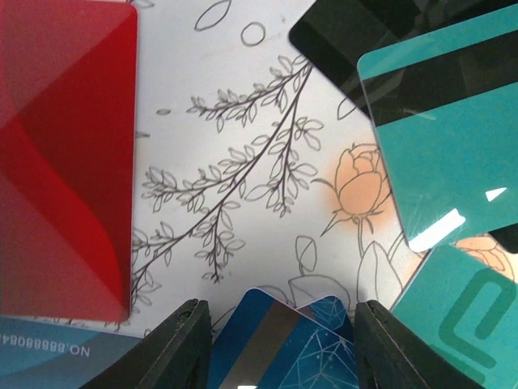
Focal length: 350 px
**Question:** Is the robot hand farther left than the teal card located at 505,336? Answer yes or no.
**Answer:** Yes

**Question:** which way does the teal card located at 505,336 need to move to get to the blue card located at 276,352? left or right?
**Answer:** left

**Question:** Which horizontal direction must the red card located at 36,57 itself travel to be centred in the picture?
**Answer:** right

**Question:** In the camera frame, which vertical direction should the end effector take to avoid the red card located at 36,57: down or up?
**Answer:** down

**Question:** Answer down or up: on screen, which way is the red card located at 36,57 from the teal card located at 505,336?
**Answer:** up

**Question:** Compared to the blue card located at 276,352, is the red card located at 36,57 down or up on screen?
**Answer:** up

